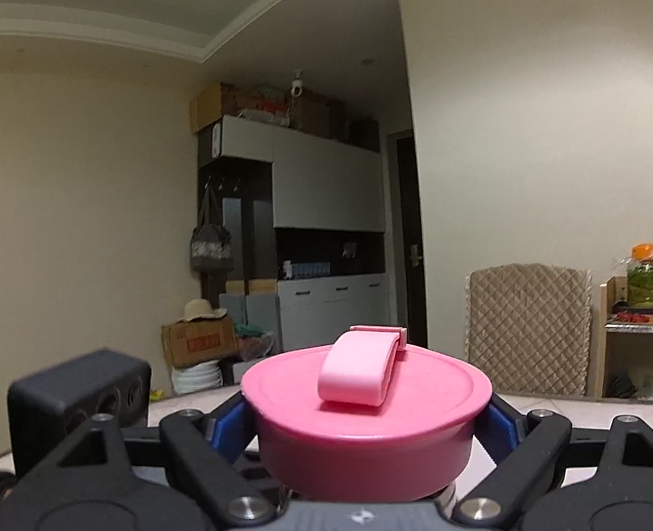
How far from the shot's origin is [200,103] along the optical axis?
2.465 m

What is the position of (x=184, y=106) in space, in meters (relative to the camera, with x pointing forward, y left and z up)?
(2.481, 1.004, 1.117)

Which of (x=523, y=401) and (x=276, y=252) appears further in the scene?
(x=276, y=252)

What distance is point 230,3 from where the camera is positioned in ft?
6.132

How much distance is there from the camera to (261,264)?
2.718 m

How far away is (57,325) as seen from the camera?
6.069 feet

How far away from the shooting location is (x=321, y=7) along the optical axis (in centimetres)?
183.0

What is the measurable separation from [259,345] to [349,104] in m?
2.060

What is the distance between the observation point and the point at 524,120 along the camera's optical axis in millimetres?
1245

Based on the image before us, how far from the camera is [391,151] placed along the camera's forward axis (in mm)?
3447

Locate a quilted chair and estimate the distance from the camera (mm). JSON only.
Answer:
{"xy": [527, 330], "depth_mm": 1114}

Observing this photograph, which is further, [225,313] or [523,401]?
[225,313]

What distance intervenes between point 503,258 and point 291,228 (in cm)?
169.4

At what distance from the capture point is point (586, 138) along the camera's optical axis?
1.079 metres

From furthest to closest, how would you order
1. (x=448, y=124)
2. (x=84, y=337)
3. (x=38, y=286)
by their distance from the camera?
(x=84, y=337), (x=38, y=286), (x=448, y=124)

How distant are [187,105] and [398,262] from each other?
7.096ft

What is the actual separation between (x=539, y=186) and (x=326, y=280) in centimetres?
191.2

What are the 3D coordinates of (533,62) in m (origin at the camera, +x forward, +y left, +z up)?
(1.197, -0.746, 0.783)
